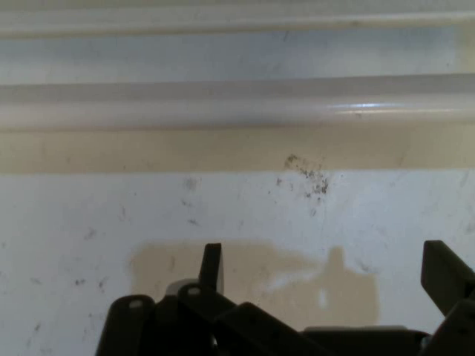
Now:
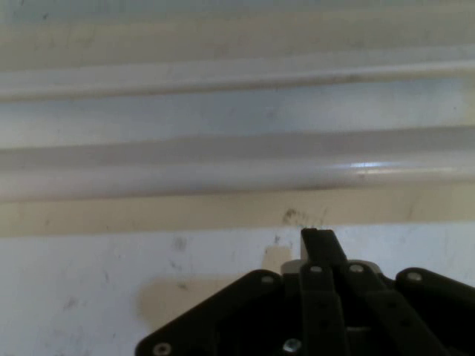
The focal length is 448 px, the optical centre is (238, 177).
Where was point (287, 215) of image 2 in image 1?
[289, 160]
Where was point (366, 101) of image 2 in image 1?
[366, 56]
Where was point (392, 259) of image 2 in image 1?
[382, 203]
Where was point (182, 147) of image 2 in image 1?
[202, 86]
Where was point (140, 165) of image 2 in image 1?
[165, 101]
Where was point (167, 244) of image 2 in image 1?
[178, 184]
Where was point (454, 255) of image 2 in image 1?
[438, 199]
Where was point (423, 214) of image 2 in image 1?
[413, 162]
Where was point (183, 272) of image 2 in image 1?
[193, 209]
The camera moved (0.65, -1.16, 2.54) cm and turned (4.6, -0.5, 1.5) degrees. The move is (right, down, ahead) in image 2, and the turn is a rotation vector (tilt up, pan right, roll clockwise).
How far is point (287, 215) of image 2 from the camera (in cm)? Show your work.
In image 1: (289, 160)
Lens distortion: small
Corrected for the turn = (289, 160) rotated by (-4.6, 0.5, -1.5) degrees = (293, 195)
Parallax in y = 195 - 215 = -20 px
Pixels from centre = 195 - 177 = 18 px
Depth = (focal length · move down - pixels from centre · move ahead) / parallax = (448 · (-1.16) - 18 · 2.54) / (-20) = (-519.68 - 45.72) / (-20) = -565.4 / (-20) = 28.3 cm
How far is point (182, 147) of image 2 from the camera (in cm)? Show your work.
In image 1: (202, 86)
Lens distortion: small
Corrected for the turn = (202, 86) rotated by (-4.6, 0.5, -1.5) degrees = (204, 124)
Parallax in y = 124 - 147 = -23 px
Pixels from centre = 124 - 177 = -53 px
Depth = (focal length · move down - pixels from centre · move ahead) / parallax = (448 · (-1.16) - (-53) · 2.54) / (-23) = (-519.68 - (-134.62)) / (-23) = -385.06 / (-23) = 16.7 cm
